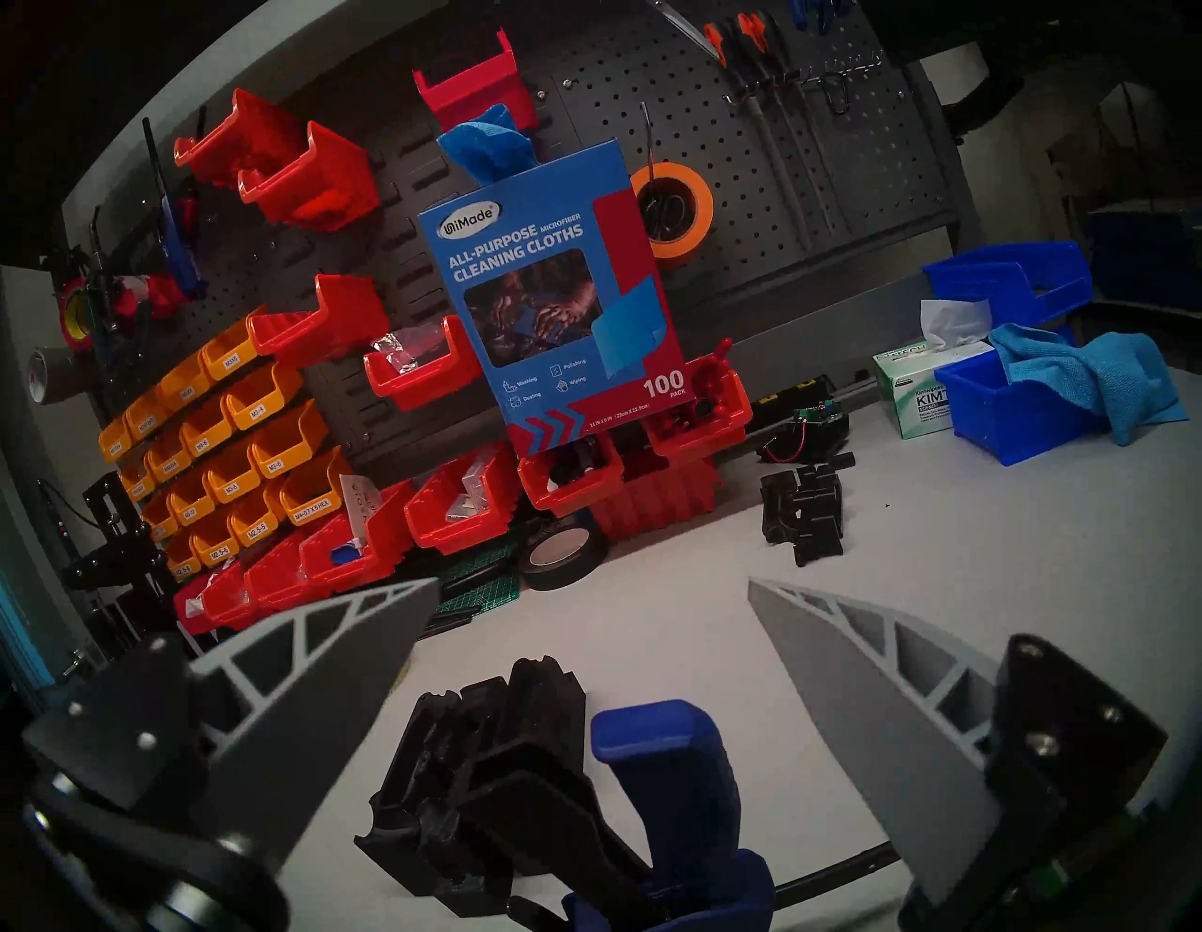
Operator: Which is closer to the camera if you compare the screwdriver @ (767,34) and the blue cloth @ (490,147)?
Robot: the blue cloth
